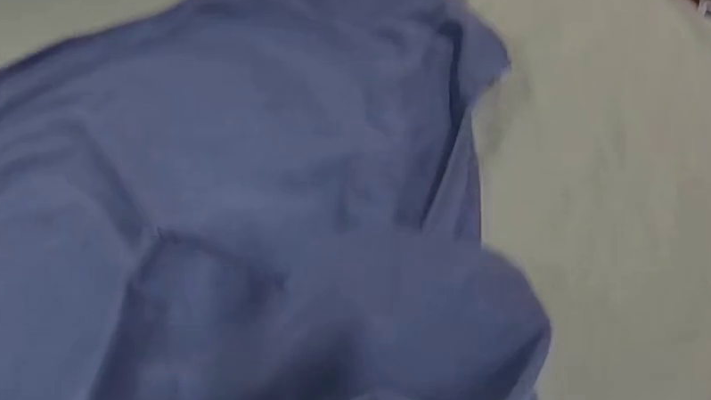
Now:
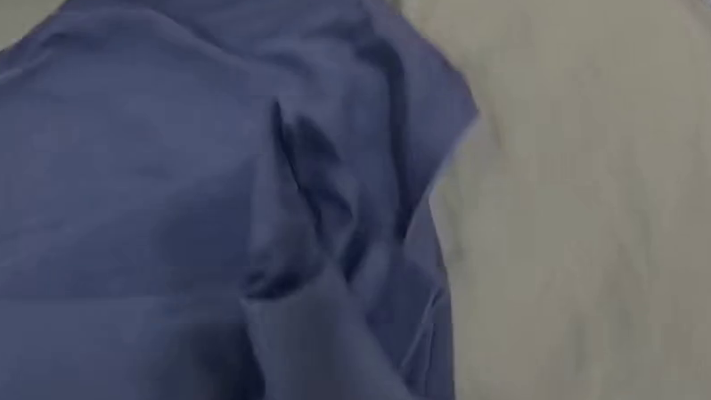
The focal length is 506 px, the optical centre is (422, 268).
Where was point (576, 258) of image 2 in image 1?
[570, 146]
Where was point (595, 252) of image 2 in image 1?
[583, 145]
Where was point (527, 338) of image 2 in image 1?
[535, 182]
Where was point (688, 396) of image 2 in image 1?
[639, 223]
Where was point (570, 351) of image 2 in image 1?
[562, 190]
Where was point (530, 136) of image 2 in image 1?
[548, 83]
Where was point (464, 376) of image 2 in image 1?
[495, 196]
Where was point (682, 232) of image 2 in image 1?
[645, 141]
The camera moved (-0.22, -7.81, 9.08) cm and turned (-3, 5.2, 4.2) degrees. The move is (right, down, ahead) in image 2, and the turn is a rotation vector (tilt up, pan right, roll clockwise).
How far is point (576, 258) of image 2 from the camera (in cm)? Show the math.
Match in image 1: (570, 146)
Lens distortion: too large to triangulate
Depth ≈ 16.3 cm
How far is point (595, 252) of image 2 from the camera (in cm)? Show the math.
Match in image 1: (583, 145)
Lens distortion: too large to triangulate
Depth ≈ 16.5 cm
